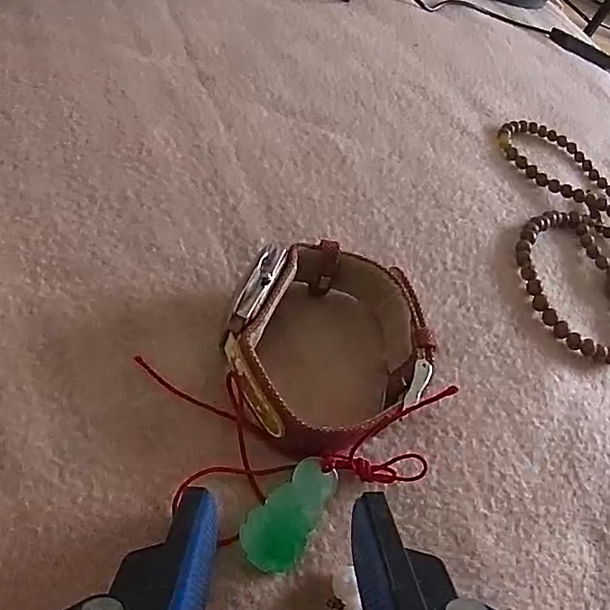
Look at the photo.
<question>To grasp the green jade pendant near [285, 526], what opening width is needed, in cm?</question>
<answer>1.5 cm</answer>
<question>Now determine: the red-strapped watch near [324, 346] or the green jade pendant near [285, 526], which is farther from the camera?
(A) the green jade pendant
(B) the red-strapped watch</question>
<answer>B</answer>
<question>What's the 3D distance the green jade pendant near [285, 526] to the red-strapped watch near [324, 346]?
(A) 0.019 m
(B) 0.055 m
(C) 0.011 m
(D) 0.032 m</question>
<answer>B</answer>
